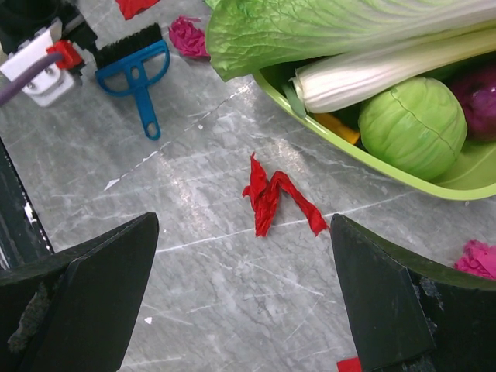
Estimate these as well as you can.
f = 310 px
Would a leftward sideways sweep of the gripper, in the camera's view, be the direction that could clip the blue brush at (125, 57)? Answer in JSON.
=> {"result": "yes"}
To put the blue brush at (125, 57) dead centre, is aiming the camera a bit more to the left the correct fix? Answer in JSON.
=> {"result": "yes"}
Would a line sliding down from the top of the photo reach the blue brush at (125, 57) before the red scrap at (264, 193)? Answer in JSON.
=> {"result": "yes"}
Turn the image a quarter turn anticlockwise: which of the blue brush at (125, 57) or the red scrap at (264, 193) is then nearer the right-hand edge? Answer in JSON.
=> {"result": "the red scrap"}
